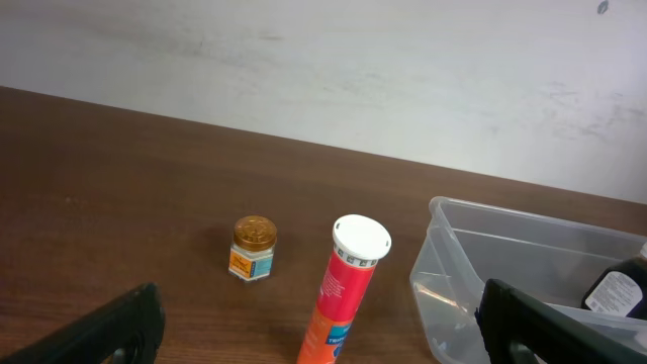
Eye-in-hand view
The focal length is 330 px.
Prompt: Tell me which is farther from the gripper's fingertips, the dark bottle or the white cap at pixel (362,238).
Response: dark bottle

Prompt: Keeping the small gold-lidded jar where it is, which way must the dark bottle be moved to reach it, right or left?
Response: left

Prompt: To drag the dark bottle across to the small gold-lidded jar, does it go up or down in the image?
Response: up

Prompt: Would carrying the white cap at pixel (362,238) to the small gold-lidded jar move it farther from the camera or closer to the camera?
Response: farther

